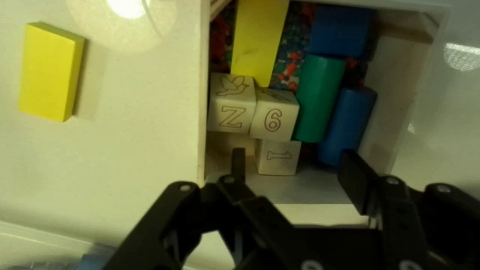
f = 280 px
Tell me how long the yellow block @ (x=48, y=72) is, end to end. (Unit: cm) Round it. 6 cm.
